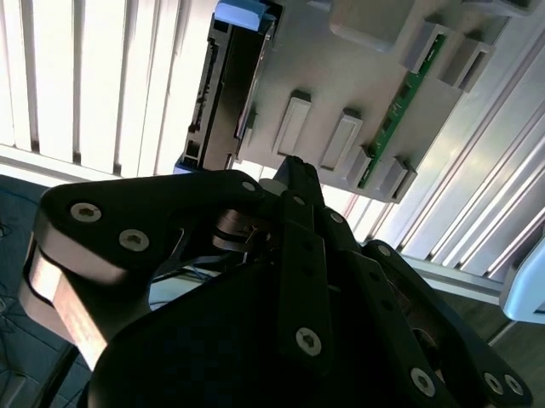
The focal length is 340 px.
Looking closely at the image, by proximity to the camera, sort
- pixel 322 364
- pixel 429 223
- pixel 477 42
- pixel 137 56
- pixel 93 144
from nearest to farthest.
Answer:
pixel 322 364 → pixel 477 42 → pixel 137 56 → pixel 93 144 → pixel 429 223

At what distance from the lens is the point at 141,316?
66mm

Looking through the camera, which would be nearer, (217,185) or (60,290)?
(60,290)

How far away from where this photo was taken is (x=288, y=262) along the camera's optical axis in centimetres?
8.4

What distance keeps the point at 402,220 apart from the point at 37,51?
1.244 ft

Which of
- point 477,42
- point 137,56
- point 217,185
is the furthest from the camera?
point 137,56

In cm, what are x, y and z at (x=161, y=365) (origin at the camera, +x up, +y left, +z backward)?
(-2.8, 1.9, -5.8)

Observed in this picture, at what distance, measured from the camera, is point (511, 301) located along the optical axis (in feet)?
1.200

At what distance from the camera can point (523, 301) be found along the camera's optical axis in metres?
0.364

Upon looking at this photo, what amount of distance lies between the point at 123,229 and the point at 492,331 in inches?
73.04

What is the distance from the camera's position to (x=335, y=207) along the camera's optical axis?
358mm

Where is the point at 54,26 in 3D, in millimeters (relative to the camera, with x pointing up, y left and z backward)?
(142, 176, -270)

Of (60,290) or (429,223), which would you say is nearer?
(60,290)

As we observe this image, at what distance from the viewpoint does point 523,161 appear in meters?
0.322

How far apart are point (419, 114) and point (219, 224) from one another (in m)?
0.253

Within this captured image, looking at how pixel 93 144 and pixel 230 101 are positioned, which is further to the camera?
pixel 93 144

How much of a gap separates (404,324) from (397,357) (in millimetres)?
13

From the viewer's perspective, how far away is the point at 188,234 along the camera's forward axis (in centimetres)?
9.8

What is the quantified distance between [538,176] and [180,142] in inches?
13.87

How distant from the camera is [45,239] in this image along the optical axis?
0.235 ft

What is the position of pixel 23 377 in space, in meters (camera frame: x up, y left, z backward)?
(-1.028, 1.449, -1.947)

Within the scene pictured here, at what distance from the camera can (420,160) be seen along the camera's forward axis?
32.0cm

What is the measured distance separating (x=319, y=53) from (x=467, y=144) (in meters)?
0.166
